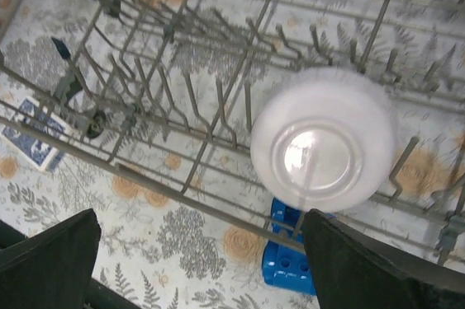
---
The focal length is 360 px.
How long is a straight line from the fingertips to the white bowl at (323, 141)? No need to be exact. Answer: Approximately 5 inches
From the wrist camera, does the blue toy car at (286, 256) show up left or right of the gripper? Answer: Right
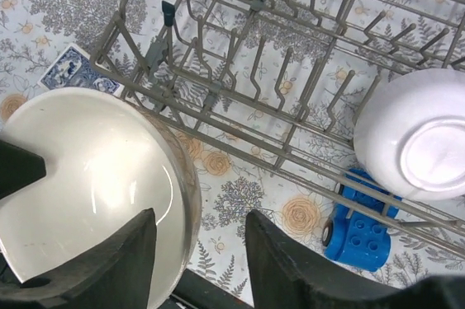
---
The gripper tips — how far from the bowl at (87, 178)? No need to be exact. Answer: Approximately 4 inches
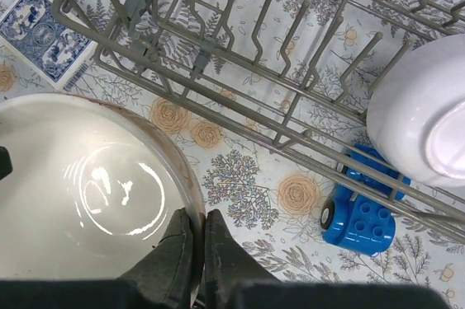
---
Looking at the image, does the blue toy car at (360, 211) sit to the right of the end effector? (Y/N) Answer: Y
